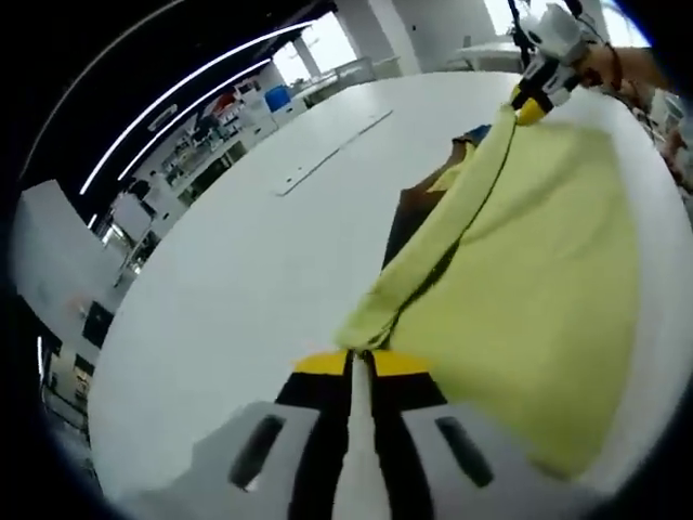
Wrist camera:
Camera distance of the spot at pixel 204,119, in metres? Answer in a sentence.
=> The estimated depth of the spot at pixel 204,119 from the camera is 4.06 metres.
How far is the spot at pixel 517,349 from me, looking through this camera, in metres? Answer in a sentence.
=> The distance from the camera to the spot at pixel 517,349 is 0.09 metres.
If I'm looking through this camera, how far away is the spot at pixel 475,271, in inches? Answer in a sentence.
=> The z-distance from the camera to the spot at pixel 475,271 is 5 inches.
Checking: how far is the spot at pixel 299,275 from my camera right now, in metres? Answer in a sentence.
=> Seen from the camera, the spot at pixel 299,275 lies at a depth of 0.21 metres.
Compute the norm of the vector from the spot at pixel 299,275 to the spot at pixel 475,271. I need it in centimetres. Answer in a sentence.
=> The actual distance between the spot at pixel 299,275 and the spot at pixel 475,271 is close to 15 centimetres.
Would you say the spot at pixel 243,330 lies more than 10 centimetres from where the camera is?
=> yes
